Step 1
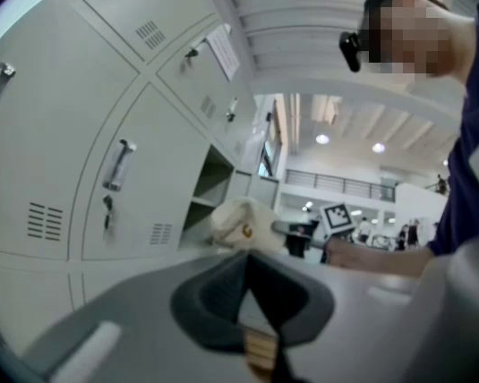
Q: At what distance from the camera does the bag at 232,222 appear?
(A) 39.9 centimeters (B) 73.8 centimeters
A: (A)
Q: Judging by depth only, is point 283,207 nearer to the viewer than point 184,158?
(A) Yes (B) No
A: (B)
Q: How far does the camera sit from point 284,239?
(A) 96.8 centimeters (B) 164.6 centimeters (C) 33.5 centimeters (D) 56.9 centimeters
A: (C)
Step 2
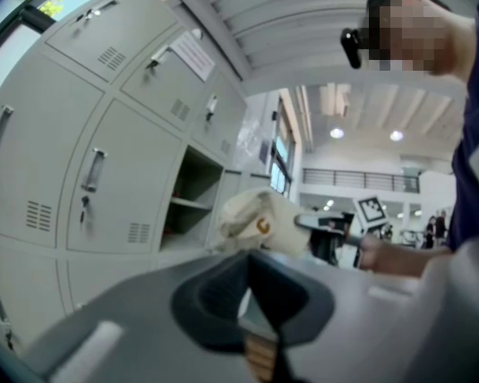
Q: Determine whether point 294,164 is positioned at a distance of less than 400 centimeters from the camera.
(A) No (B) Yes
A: (A)
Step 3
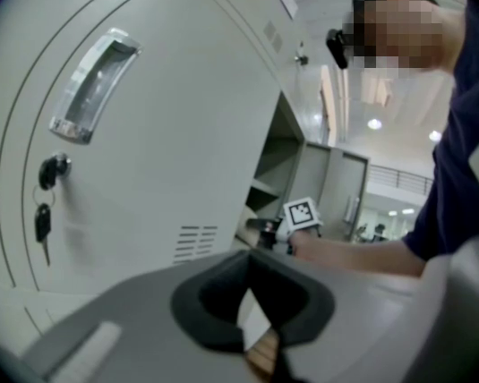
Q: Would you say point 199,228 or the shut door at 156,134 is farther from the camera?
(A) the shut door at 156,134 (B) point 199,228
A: (B)
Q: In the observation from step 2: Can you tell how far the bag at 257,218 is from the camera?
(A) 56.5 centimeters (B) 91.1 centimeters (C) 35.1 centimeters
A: (C)
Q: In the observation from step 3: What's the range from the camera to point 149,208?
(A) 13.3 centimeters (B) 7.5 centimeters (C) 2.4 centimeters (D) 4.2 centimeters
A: (A)
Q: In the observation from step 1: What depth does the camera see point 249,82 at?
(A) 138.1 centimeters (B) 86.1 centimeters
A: (A)
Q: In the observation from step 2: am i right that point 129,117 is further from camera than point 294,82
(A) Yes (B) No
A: (B)
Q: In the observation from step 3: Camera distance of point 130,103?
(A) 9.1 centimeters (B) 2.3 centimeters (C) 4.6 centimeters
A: (A)
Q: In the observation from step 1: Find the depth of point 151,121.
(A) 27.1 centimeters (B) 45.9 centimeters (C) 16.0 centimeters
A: (A)
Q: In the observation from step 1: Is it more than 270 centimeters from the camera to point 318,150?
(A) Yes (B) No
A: (A)
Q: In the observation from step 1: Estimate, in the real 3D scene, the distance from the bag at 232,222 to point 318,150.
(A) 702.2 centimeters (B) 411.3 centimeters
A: (A)
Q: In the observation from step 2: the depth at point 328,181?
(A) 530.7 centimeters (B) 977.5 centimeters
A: (A)
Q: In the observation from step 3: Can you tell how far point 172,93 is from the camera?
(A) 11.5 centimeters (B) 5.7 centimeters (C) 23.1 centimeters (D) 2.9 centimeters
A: (A)
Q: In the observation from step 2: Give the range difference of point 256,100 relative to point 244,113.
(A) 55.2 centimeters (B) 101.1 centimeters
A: (B)
